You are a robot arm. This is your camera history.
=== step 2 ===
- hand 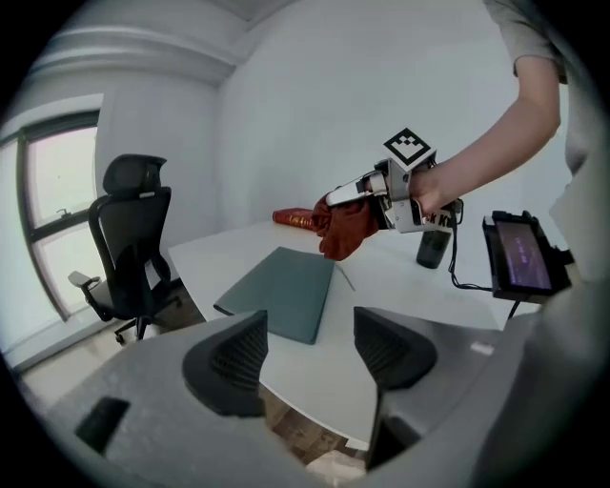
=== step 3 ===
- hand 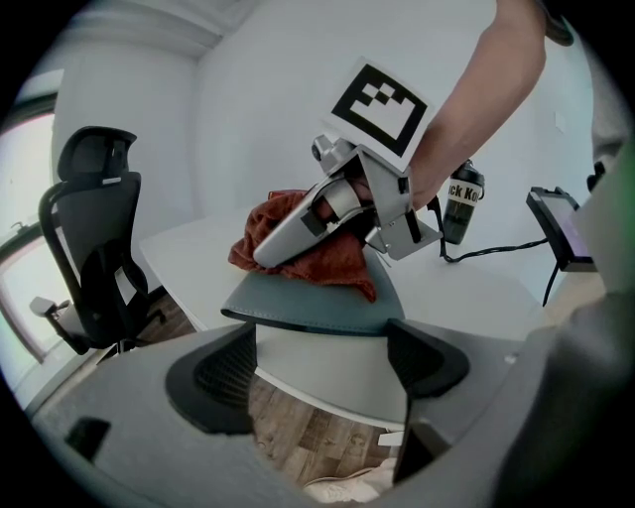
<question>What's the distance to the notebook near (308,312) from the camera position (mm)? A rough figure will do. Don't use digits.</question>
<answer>one hundred seventeen millimetres</answer>
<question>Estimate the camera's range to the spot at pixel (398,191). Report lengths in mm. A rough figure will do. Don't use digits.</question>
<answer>one hundred eight millimetres</answer>
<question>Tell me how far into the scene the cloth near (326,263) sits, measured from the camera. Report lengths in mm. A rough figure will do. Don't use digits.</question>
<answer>one hundred thirty-six millimetres</answer>
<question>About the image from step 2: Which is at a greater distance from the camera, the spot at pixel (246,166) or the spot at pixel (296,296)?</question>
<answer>the spot at pixel (246,166)</answer>
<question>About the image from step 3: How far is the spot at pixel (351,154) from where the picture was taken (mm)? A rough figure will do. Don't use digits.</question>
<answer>one hundred two millimetres</answer>
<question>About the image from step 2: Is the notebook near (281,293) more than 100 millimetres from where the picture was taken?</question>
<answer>yes</answer>
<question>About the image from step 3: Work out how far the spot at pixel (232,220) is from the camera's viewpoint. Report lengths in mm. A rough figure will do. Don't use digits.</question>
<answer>three hundred seventy millimetres</answer>
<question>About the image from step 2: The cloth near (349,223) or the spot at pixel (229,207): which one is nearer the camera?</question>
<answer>the cloth near (349,223)</answer>
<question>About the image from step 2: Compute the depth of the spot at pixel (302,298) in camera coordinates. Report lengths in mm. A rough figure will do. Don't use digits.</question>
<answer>two hundred seventeen millimetres</answer>
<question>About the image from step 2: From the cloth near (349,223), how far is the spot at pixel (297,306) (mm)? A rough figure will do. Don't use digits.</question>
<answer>one hundred fifty-six millimetres</answer>
